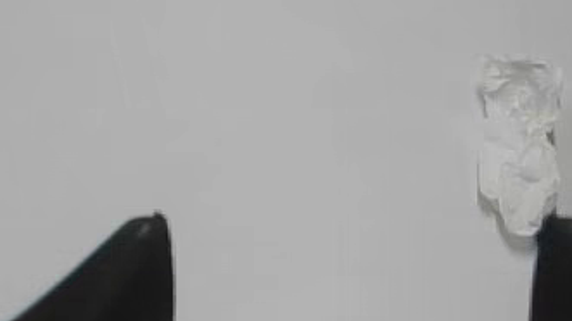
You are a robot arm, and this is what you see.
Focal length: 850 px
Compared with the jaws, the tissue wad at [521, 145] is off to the right.
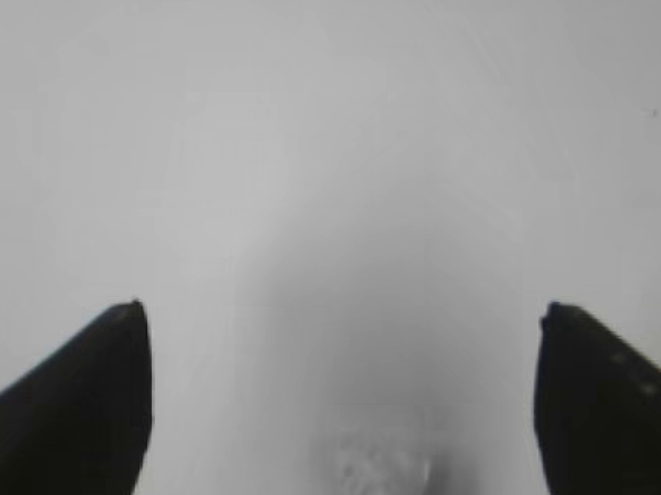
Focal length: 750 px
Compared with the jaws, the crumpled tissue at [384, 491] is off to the right.
